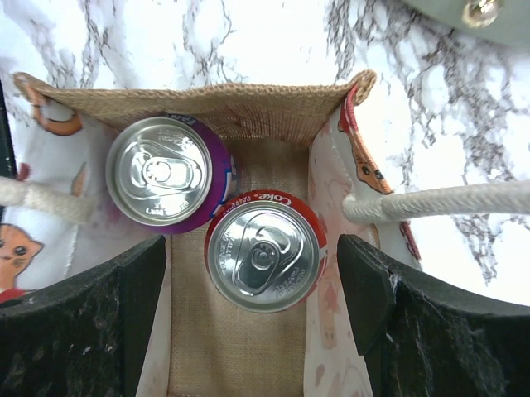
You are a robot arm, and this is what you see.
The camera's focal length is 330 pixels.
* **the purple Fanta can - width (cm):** 6.1
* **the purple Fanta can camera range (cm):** 15.8
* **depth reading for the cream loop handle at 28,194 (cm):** 13.3
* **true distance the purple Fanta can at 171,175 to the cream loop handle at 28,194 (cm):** 5.9
